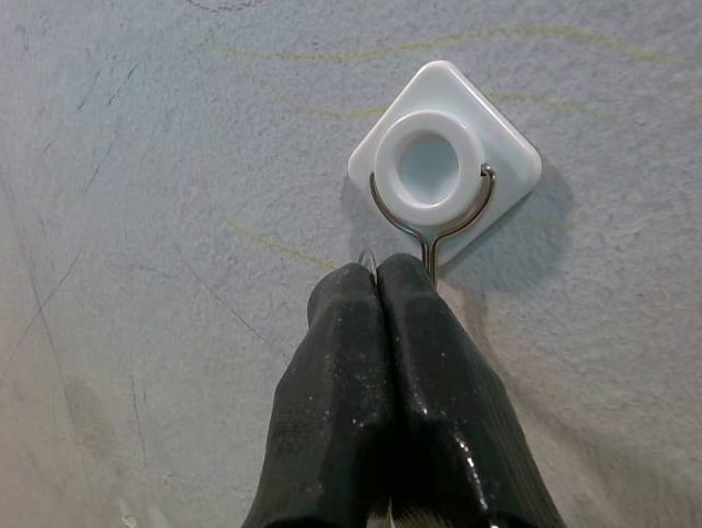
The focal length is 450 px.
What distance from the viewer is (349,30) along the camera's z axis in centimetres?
13.2

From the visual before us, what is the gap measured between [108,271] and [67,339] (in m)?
0.075

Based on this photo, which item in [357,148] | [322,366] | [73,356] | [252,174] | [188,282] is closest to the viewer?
[322,366]

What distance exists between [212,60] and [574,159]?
0.129 meters

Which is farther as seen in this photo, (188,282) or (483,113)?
(188,282)

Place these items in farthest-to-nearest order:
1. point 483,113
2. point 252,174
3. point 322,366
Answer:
point 252,174, point 483,113, point 322,366

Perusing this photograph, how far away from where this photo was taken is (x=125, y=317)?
9.15 inches

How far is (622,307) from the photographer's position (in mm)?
109

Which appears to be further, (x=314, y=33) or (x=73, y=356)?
(x=73, y=356)

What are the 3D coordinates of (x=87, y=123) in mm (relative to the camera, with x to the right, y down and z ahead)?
(-128, -68, 216)

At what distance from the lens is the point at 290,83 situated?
148mm

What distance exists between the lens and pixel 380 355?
2.61 inches

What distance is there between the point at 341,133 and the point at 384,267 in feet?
0.181

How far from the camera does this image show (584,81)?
103 millimetres

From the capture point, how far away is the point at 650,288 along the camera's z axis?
0.346 ft

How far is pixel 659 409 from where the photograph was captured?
0.110 m

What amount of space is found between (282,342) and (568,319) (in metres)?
0.104

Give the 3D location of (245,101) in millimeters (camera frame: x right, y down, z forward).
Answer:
(-38, -58, 160)

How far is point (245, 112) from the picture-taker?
0.528ft

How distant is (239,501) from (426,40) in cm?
21.0

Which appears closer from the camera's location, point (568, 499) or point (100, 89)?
point (568, 499)

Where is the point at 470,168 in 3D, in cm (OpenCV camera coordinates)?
(3.0, -2.4, 11.3)
